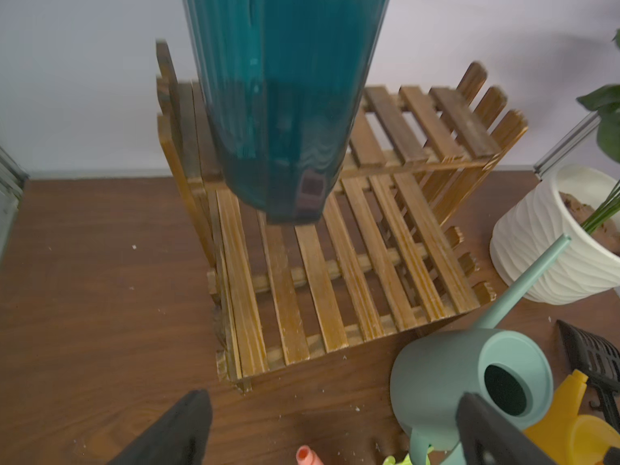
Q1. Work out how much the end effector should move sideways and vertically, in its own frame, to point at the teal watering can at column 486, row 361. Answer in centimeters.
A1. right 16.9 cm; down 16.3 cm

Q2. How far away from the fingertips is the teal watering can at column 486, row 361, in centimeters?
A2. approximately 27.4 cm

